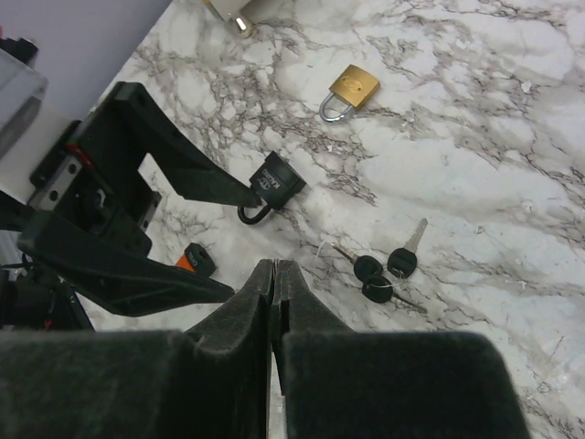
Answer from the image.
Which one is farther, camera-wise: the spot at [274, 316] or the spot at [282, 142]? the spot at [282, 142]
Camera distance of the spot at [328, 136] in metres? approximately 0.428 m
Give me the range from the camera to the spot at [50, 311]. (Unit: metres) approximately 0.535 m
Looking at this photo, what's the depth of the spot at [343, 63] in metres? approximately 0.447 m
Measure the straight-line distance from the spot at [282, 142] to the spot at [50, 311]. (Unit: metres) approximately 0.431 m
